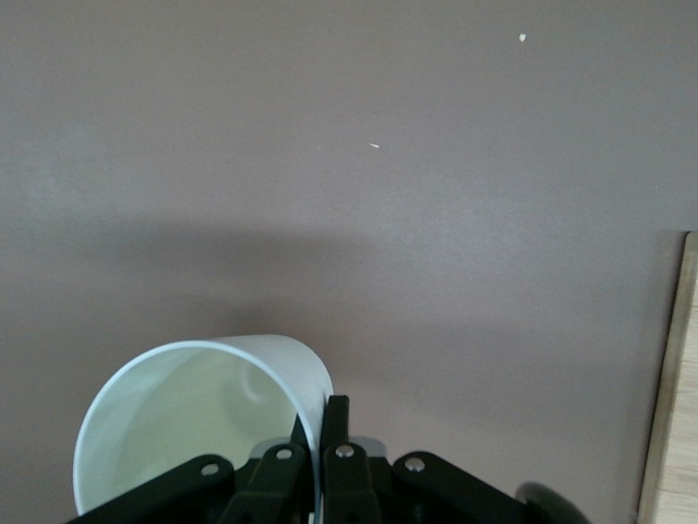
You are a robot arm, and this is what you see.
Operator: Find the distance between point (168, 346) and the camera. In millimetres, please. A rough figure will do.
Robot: About 145 millimeters
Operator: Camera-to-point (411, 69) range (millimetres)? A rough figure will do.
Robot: About 293 millimeters
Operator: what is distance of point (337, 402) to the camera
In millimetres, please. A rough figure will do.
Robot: About 153 millimeters
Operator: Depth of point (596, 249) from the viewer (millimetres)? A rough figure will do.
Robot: About 299 millimeters
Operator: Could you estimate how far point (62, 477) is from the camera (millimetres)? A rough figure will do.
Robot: About 310 millimeters
